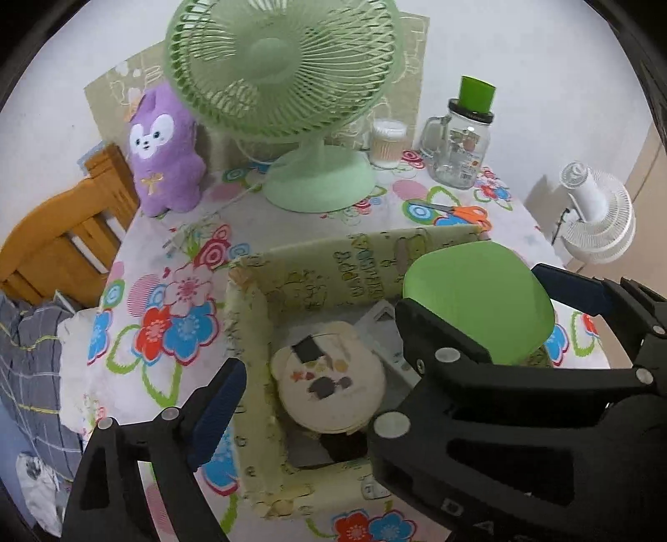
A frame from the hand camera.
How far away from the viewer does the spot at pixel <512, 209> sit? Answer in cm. 34.7
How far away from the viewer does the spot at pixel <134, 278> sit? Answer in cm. 27.8
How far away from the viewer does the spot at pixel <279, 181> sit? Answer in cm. 34.4
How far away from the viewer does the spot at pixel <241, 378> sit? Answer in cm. 10.1
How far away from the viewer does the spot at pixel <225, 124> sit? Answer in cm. 19.7
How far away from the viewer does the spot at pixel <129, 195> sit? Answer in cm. 34.5
